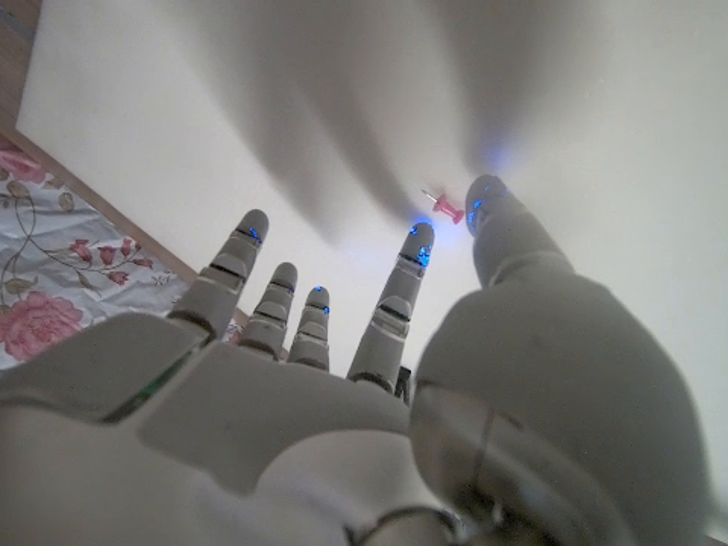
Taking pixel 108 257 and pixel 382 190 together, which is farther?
pixel 108 257

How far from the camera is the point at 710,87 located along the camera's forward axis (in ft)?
0.33

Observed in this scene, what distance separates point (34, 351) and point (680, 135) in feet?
2.02

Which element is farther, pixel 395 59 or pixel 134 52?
pixel 134 52

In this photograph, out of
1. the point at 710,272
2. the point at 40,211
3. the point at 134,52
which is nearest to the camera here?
the point at 710,272

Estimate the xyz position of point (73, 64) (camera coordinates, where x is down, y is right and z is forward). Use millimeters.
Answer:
(-120, -181, 214)

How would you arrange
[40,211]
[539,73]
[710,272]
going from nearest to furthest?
1. [539,73]
2. [710,272]
3. [40,211]

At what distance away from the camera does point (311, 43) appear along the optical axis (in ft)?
0.47

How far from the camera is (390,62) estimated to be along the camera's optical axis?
0.13 meters

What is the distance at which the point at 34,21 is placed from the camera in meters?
0.22

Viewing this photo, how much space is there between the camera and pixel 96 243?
0.47 meters

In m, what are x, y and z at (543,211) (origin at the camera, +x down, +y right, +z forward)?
(-0.025, 0.079, 0.152)

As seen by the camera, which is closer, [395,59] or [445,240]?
[395,59]

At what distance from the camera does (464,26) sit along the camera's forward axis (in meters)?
0.12

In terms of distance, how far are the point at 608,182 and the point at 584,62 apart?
4.4 cm

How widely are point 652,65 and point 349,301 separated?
0.765 ft

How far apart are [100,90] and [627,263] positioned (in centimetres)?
31.5

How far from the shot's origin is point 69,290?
0.45 meters

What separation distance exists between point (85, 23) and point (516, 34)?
217mm

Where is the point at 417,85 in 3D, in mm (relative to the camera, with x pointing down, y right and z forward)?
(-68, 21, 136)

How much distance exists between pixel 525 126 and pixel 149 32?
0.18 meters

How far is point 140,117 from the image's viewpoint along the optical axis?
0.23 metres

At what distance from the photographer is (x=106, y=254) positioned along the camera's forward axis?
0.48 metres
